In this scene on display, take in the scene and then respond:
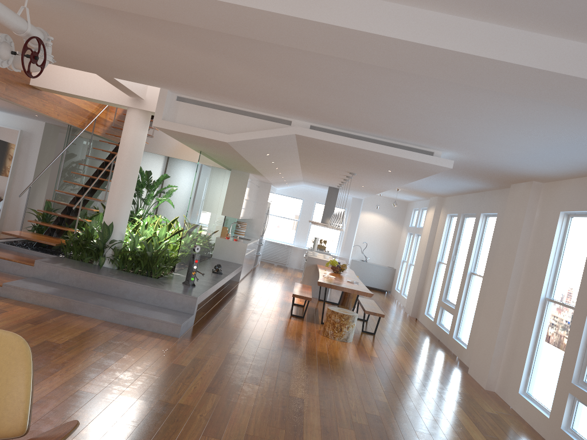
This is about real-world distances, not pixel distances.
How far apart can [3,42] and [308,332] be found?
17.8 feet

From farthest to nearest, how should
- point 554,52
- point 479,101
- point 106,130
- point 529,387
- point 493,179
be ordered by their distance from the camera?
point 106,130, point 493,179, point 529,387, point 479,101, point 554,52

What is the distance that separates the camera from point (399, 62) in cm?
292

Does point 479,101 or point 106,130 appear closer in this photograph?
point 479,101

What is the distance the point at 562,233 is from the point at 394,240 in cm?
928

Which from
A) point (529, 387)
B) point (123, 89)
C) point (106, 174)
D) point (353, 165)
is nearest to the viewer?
point (529, 387)

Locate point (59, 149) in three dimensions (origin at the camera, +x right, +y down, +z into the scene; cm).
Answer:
(-531, -160, 1152)

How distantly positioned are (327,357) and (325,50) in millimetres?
4264

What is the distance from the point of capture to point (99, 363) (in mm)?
4424

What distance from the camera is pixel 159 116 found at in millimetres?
5783

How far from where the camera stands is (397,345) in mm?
7909

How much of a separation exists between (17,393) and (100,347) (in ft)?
7.99

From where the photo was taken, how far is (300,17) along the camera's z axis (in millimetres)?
2592

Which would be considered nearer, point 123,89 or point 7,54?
point 7,54

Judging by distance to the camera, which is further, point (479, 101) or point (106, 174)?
point (106, 174)

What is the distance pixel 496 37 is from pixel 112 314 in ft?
15.8

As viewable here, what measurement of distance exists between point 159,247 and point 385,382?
387 centimetres

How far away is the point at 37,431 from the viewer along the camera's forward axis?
311cm

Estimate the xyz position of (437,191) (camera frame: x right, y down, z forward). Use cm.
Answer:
(288, -57, 1017)

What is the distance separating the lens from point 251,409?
4172 millimetres

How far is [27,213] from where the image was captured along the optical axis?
33.9 ft

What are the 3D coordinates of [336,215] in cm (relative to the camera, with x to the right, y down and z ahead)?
(91, -10, 1069)

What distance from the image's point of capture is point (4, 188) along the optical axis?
1015 centimetres
